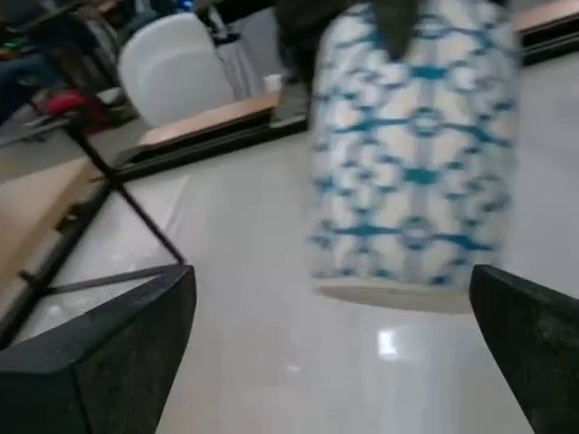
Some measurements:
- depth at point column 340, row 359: 11 inches
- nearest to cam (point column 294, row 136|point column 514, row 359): point column 514, row 359
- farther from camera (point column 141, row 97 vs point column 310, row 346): point column 141, row 97
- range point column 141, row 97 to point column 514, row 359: 43 inches
